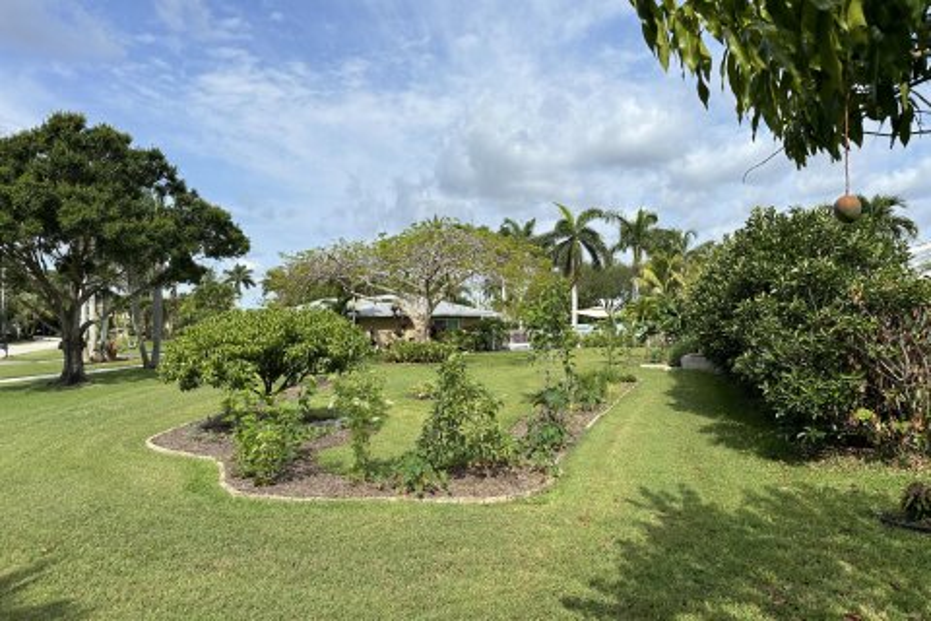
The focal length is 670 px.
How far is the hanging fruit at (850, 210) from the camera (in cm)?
262.9
